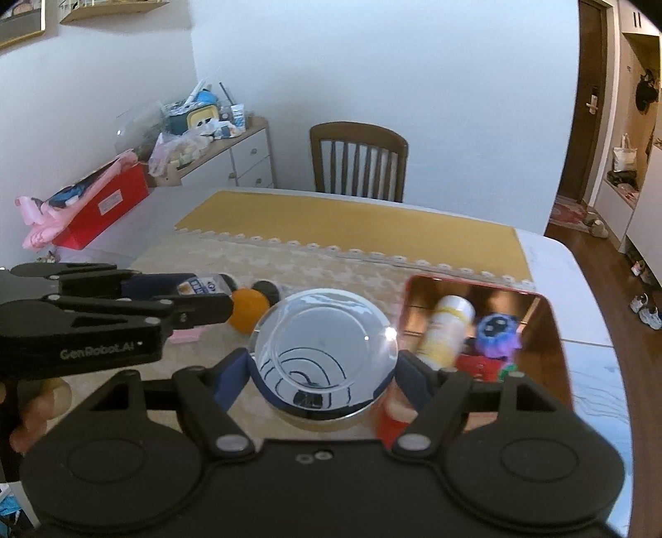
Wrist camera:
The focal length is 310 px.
Does the chrome round lid at (322, 350) fit in 6 inches of space side to side? Yep
How far is the red box at (125, 191) from the chrome round lid at (322, 350), in inches? 32 inches
